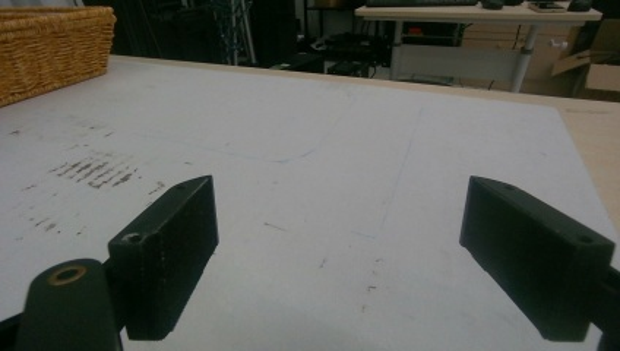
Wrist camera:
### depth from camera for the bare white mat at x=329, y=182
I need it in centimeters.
About 22.6 cm from the camera.

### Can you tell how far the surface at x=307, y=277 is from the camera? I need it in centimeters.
I'd estimate 15.9 cm.

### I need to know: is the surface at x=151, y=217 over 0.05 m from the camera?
yep

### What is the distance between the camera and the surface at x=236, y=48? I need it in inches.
87.7 in or so.

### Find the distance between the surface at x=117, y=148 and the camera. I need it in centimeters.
Maybe 27.9 cm.

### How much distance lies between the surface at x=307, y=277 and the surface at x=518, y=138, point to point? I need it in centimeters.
About 22.7 cm apart.

